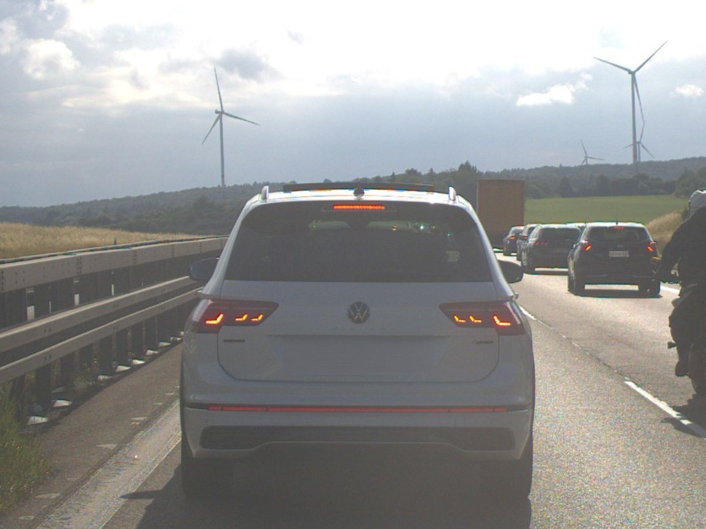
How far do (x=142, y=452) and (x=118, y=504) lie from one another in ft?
7.85

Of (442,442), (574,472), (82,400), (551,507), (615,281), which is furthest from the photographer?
(615,281)

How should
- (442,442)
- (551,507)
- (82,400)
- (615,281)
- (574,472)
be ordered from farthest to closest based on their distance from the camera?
(615,281) → (82,400) → (574,472) → (551,507) → (442,442)

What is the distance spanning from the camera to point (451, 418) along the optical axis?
10.1 m

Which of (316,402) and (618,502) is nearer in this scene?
(316,402)

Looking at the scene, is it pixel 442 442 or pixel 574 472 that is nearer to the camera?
pixel 442 442

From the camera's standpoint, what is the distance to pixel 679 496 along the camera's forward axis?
11.5 m

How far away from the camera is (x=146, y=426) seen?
1526cm

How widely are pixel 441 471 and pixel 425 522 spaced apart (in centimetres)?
38

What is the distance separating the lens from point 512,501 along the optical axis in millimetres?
10531

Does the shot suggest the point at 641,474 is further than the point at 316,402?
Yes

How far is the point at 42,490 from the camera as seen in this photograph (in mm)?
11368

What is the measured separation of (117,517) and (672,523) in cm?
277

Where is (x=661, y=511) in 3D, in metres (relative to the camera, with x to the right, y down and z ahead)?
(1.58, 1.25, 10.76)

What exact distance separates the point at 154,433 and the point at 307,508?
14.6ft

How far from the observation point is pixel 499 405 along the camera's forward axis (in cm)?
1011

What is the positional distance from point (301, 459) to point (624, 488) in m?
2.46

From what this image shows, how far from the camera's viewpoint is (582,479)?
12.2 m

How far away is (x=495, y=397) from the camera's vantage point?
33.1ft

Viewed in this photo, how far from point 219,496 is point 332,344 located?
105 cm

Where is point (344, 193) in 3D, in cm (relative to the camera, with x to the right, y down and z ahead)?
(-5, -41, 1223)

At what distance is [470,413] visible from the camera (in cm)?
1010

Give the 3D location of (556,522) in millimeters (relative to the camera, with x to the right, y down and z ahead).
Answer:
(1006, 1271, 10428)
